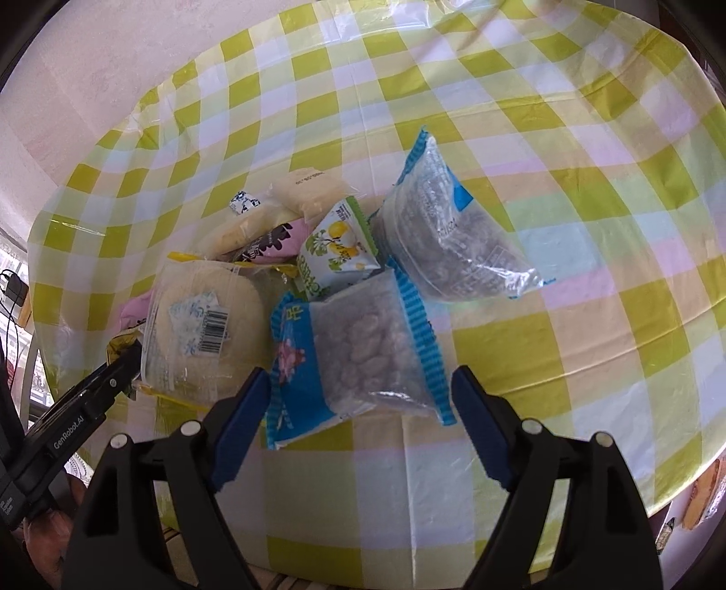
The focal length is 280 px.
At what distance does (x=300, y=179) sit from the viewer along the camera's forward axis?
20.2 cm

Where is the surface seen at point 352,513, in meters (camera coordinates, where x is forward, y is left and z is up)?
(0.109, 0.005, -0.106)

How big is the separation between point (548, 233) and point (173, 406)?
291mm

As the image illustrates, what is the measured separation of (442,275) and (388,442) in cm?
8.2

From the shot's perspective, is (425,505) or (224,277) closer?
(425,505)

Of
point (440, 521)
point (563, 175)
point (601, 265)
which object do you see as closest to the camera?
point (440, 521)

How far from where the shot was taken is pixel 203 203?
0.920 feet

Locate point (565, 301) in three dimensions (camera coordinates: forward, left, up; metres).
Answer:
(0.126, -0.113, -0.001)

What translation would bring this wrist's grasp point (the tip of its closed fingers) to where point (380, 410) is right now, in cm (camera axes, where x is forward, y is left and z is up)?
(0.2, -0.8, -1.9)

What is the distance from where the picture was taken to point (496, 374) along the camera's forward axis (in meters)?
0.122

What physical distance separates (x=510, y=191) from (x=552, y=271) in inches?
2.71

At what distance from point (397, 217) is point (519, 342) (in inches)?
3.44

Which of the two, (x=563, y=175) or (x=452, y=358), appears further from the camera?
(x=563, y=175)

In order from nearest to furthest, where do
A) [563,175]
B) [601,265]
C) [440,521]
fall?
1. [440,521]
2. [601,265]
3. [563,175]

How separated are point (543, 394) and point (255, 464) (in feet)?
0.525

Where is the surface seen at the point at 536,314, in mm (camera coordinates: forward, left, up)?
(128, -93, -8)

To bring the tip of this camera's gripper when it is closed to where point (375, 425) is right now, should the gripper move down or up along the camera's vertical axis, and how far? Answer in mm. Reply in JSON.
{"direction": "down", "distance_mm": 26}

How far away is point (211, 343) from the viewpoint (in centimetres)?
12.3

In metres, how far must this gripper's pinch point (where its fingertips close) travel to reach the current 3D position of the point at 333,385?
0.024

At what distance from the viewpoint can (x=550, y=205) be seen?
15.4 centimetres

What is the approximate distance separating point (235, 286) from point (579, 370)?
18.7cm

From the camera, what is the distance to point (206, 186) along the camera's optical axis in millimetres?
297

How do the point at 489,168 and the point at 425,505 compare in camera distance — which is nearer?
the point at 425,505

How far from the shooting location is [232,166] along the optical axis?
0.974ft

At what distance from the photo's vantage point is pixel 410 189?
4.47 inches

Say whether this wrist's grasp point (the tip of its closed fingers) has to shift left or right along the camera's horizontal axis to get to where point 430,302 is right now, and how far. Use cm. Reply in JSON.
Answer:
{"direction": "right", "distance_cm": 3.6}

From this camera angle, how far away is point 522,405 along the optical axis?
0.365 ft
